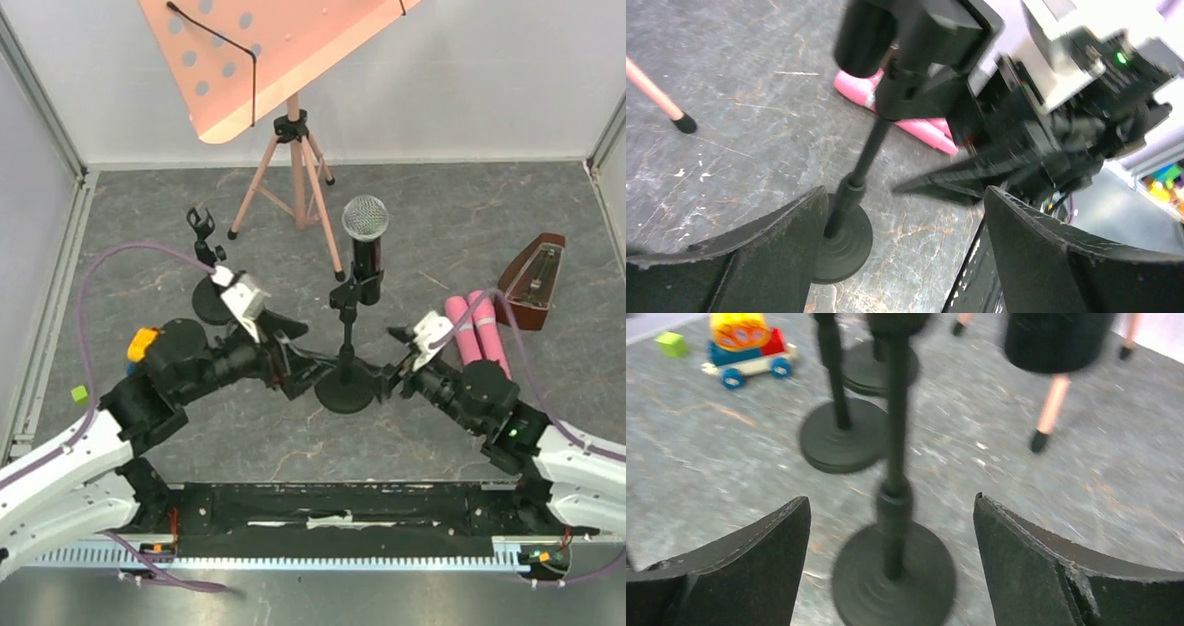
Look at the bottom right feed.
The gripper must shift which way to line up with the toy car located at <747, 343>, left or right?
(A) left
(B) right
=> A
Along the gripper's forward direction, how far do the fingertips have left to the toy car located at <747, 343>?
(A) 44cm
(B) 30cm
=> B
